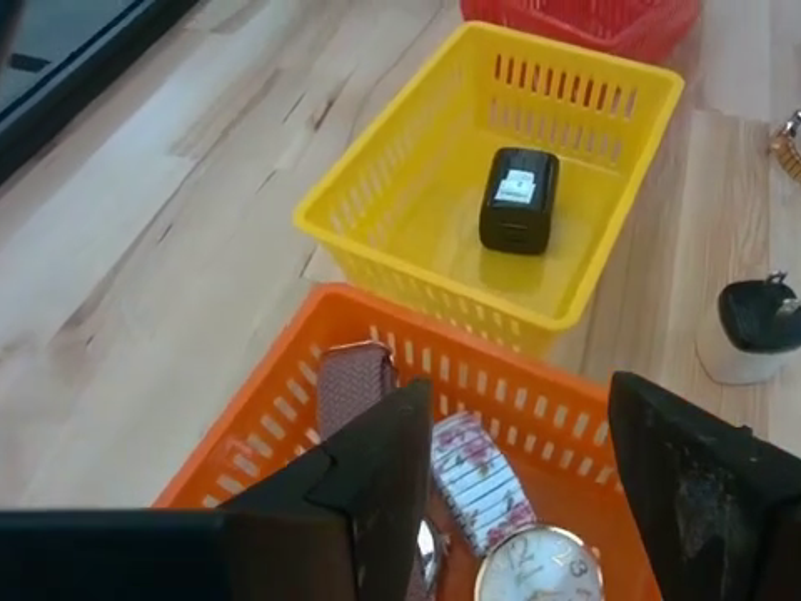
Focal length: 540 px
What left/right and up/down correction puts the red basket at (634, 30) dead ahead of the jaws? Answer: Before approaching the red basket at (634, 30), the arm must first move 0.069 meters to the right and 0.094 meters up.
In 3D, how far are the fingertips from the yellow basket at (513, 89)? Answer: The straight-line distance between the gripper tips and the yellow basket at (513, 89) is 0.217 meters.
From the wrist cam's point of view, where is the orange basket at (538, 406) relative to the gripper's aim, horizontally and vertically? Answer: To aim the arm at the orange basket at (538, 406), jog it 0.009 meters to the right and 0.035 meters down.
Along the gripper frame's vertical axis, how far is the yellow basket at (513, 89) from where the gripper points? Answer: The gripper's vertical error to the yellow basket at (513, 89), expressed in its own frame, is 0.065 meters up.
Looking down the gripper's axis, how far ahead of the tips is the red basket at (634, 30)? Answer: Depth-wise, along the approach, the red basket at (634, 30) lies in front of the fingers by 0.208 meters.
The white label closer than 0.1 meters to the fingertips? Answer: no
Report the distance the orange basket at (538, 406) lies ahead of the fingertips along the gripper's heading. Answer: Ignoring sideways offset, the orange basket at (538, 406) is ahead of the fingertips along the gripper's pointing direction by 0.056 meters.
